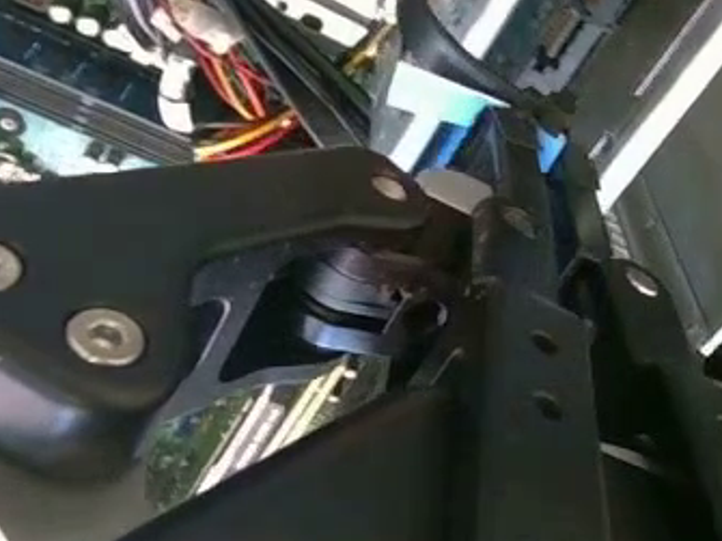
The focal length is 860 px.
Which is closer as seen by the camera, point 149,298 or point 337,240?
point 149,298

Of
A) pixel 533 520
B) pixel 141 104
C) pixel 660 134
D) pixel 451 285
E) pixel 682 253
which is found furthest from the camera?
pixel 141 104

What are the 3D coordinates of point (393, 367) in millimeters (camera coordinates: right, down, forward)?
(4, 12, 112)

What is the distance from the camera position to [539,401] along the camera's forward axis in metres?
0.08

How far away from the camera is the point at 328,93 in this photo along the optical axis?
9.65 inches

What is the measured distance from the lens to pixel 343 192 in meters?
0.10

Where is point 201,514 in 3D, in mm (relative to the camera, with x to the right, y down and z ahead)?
(-12, 18, 68)

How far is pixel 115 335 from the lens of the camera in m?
0.08

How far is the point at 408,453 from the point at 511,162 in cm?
6.1

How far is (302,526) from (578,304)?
0.201ft

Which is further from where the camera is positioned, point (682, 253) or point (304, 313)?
point (682, 253)

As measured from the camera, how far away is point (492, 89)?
163mm

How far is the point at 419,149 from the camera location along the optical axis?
17.5 centimetres

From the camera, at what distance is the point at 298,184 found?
10.3 cm

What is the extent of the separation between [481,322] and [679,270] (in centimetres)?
18.0

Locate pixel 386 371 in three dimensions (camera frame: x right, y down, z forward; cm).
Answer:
(0.4, 1.3, 11.3)

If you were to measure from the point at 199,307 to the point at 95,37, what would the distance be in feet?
0.76

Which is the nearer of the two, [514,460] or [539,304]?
[514,460]

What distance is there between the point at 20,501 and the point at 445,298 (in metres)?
0.06

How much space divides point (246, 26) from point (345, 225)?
16.3cm

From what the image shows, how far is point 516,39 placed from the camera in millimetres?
165

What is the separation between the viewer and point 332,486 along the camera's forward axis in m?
0.07

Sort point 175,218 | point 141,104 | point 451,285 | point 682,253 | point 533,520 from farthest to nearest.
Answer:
point 141,104, point 682,253, point 451,285, point 175,218, point 533,520
